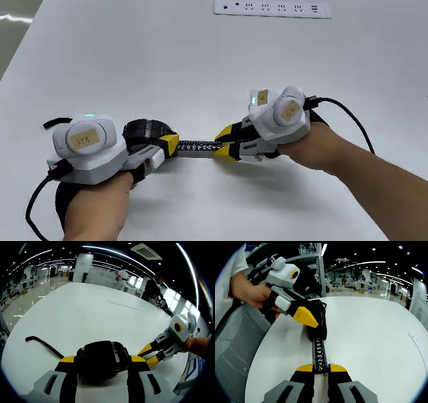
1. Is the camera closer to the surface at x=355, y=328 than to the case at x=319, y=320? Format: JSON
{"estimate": false}
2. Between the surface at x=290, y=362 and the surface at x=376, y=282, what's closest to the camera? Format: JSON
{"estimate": "surface at x=290, y=362"}
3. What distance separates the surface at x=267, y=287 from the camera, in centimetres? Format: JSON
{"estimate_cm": 11.8}
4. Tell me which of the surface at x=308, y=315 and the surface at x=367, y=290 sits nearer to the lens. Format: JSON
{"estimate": "surface at x=308, y=315"}
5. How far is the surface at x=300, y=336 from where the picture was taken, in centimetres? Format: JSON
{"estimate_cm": 21.2}
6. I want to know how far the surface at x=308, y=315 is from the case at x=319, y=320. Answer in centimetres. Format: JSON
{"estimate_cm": 4.4}
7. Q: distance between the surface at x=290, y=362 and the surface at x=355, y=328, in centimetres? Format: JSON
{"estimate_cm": 21.1}
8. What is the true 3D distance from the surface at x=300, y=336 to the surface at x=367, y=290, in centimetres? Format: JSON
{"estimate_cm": 486.6}
